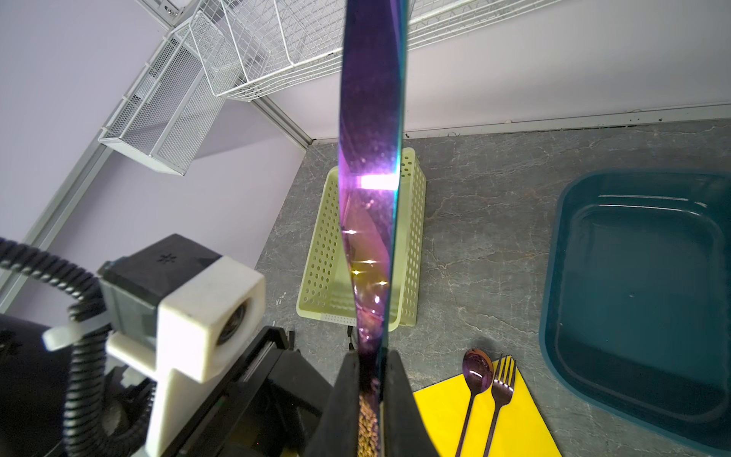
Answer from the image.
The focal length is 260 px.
Who is nearer to the camera, pixel column 333, row 277 or pixel column 662, row 248?
Answer: pixel column 662, row 248
I want the one farther from the camera, pixel column 336, row 425 or pixel column 461, row 173.
Answer: pixel column 461, row 173
How far away from the viewer does pixel column 281, row 376 sit?
Answer: 14.1 cm
Which sits closer to the camera, pixel column 503, row 190 or pixel column 112, row 104, in this frame?
Answer: pixel column 503, row 190
Let me check the distance from pixel column 461, row 173 to pixel column 662, row 248.
Answer: 27.8 cm
